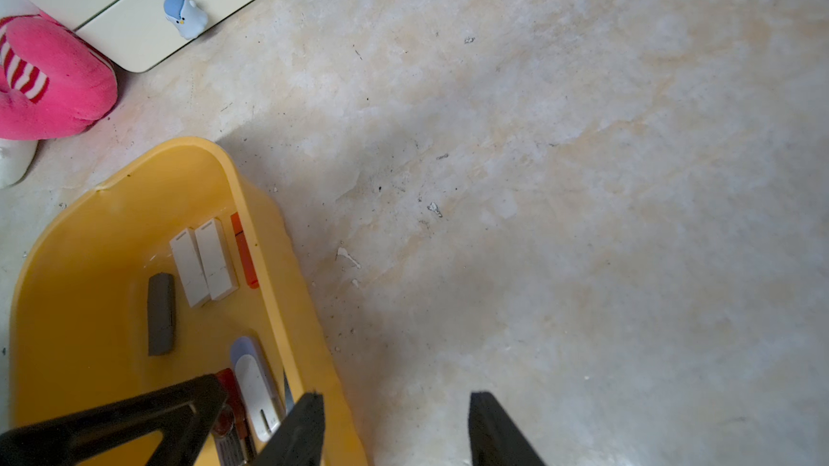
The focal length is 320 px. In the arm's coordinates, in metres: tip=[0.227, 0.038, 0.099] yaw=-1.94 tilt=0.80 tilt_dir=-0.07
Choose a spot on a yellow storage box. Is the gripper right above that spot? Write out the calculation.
Yellow storage box: pixel (111, 186)
Spot straight below the gripper: (433, 373)
Error right in the picture ≈ -0.195 m
Error up in the picture ≈ 0.103 m
Picture right, in the arm's axes = (cos(yaw), sin(yaw)) = (cos(-1.94), sin(-1.94)) = (-0.361, -0.933)
Picture up, in the arm's axes = (-sin(yaw), cos(yaw)) = (0.933, -0.361)
Move = error right · picture right + error up · picture up = -0.195 · (-0.361, -0.933) + 0.103 · (0.933, -0.361) = (0.166, 0.145) m
New position = tip + move = (0.227, 0.038) + (0.166, 0.145) = (0.393, 0.183) m
Length of the move = √(0.166² + 0.145²) = 0.220 m
Lined up (within 0.02 m)? 0.220 ≥ 0.02, so no
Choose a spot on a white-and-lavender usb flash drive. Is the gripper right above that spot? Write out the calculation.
White-and-lavender usb flash drive: pixel (254, 383)
Spot straight below the gripper: (433, 373)
Error right in the picture ≈ -0.107 m
Error up in the picture ≈ -0.008 m
Picture right, in the arm's axes = (cos(yaw), sin(yaw)) = (cos(-1.94), sin(-1.94)) = (-0.361, -0.933)
Picture up, in the arm's axes = (-sin(yaw), cos(yaw)) = (0.933, -0.361)
Move = error right · picture right + error up · picture up = -0.107 · (-0.361, -0.933) + (-0.008) · (0.933, -0.361) = (0.031, 0.103) m
New position = tip + move = (0.227, 0.038) + (0.031, 0.103) = (0.258, 0.141) m
Length of the move = √(0.031² + 0.103²) = 0.108 m
Lined up (within 0.02 m)? 0.108 ≥ 0.02, so no
